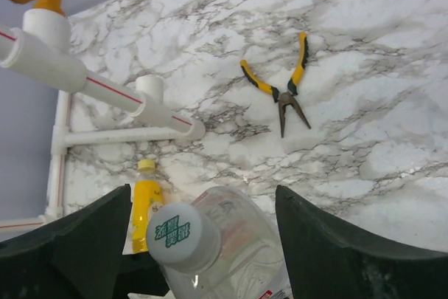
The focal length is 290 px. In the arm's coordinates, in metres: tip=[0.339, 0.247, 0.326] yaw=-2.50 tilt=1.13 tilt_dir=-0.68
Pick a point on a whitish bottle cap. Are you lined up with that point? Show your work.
Whitish bottle cap: at (183, 238)
Going straight down, the gripper lands at: (232, 197)
Offset right in the image ≈ 0.000 m
Offset up in the image ≈ -0.021 m
Image right, in the arm's axes = (cos(yaw), sin(yaw)) = (cos(-2.50), sin(-2.50)) = (-0.801, -0.598)
Image up, in the arm's axes = (-sin(yaw), cos(yaw)) = (0.598, -0.801)
Move = offset right · image right + offset up · image up = 0.000 · (-0.801, -0.598) + (-0.021) · (0.598, -0.801) = (-0.013, 0.017) m
Target = tip + move = (0.339, 0.247) + (-0.013, 0.017) = (0.326, 0.264) m
Distance to move = √((-0.013)² + 0.017²) = 0.021 m
Lined up (within 0.02 m)? 0.021 ≥ 0.02, so no
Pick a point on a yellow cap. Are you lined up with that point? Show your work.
Yellow cap: at (146, 165)
Going straight down, the gripper lands at: (232, 197)
Offset right in the image ≈ -0.279 m
Offset up in the image ≈ 0.079 m
Image right, in the arm's axes = (cos(yaw), sin(yaw)) = (cos(-2.50), sin(-2.50)) = (-0.801, -0.598)
Image up, in the arm's axes = (-sin(yaw), cos(yaw)) = (0.598, -0.801)
Move = offset right · image right + offset up · image up = -0.279 · (-0.801, -0.598) + 0.079 · (0.598, -0.801) = (0.271, 0.104) m
Target = tip + move = (0.339, 0.247) + (0.271, 0.104) = (0.610, 0.351) m
Distance to move = √(0.271² + 0.104²) = 0.290 m
Lined up (within 0.02 m)? 0.290 ≥ 0.02, so no
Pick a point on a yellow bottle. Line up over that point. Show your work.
Yellow bottle: at (147, 191)
Going straight down, the gripper lands at: (232, 197)
Offset right in the image ≈ -0.260 m
Offset up in the image ≈ 0.030 m
Image right, in the arm's axes = (cos(yaw), sin(yaw)) = (cos(-2.50), sin(-2.50)) = (-0.801, -0.598)
Image up, in the arm's axes = (-sin(yaw), cos(yaw)) = (0.598, -0.801)
Move = offset right · image right + offset up · image up = -0.260 · (-0.801, -0.598) + 0.030 · (0.598, -0.801) = (0.226, 0.131) m
Target = tip + move = (0.339, 0.247) + (0.226, 0.131) = (0.565, 0.378) m
Distance to move = √(0.226² + 0.131²) = 0.261 m
Already lined up (within 0.02 m)? 0.261 ≥ 0.02, so no
